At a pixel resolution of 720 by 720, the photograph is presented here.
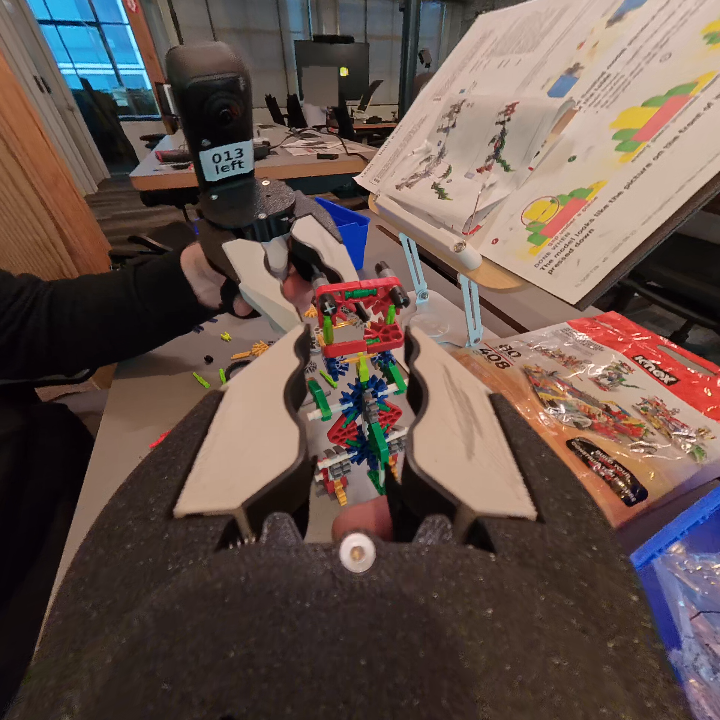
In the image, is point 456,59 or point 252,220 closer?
point 252,220

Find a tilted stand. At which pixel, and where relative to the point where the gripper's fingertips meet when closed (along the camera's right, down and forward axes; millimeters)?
(494, 278), offset (122, -59, 124)

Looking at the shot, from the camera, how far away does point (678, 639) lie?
0.676 feet

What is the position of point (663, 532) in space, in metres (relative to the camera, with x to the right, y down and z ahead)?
(0.171, 0.097, 0.170)

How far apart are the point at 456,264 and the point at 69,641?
333 mm

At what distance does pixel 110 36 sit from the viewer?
4.206 meters

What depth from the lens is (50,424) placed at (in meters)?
0.383

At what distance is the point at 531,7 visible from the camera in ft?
1.204

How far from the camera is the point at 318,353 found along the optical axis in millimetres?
447

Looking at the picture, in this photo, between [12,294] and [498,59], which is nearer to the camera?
[12,294]

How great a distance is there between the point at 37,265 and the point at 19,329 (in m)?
0.519

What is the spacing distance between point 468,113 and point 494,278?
0.224m

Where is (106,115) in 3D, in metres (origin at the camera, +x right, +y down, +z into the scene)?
(-3.403, -3.277, 4.052)

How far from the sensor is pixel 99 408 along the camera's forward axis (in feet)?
1.625

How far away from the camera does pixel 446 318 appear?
0.503m

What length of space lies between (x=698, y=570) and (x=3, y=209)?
1112 mm

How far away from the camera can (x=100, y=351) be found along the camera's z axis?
0.366 m

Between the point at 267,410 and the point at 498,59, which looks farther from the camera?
the point at 498,59
